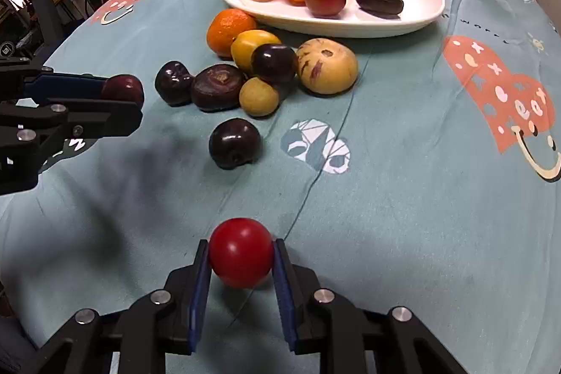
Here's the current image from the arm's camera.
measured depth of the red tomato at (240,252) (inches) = 4
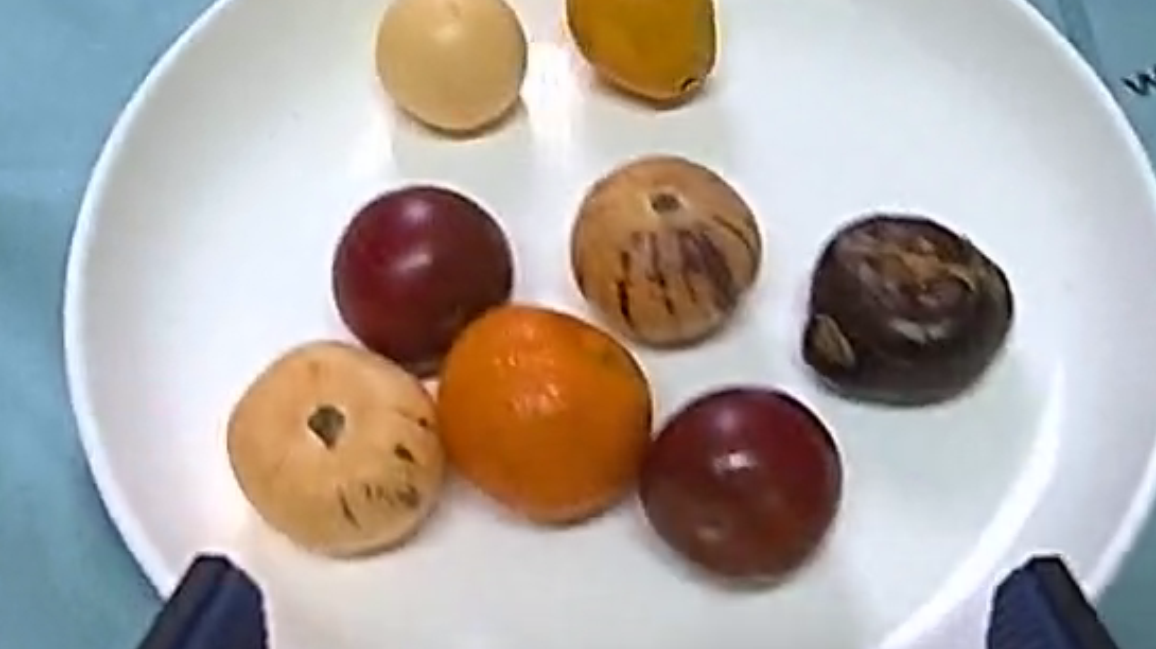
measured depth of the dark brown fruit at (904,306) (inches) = 11
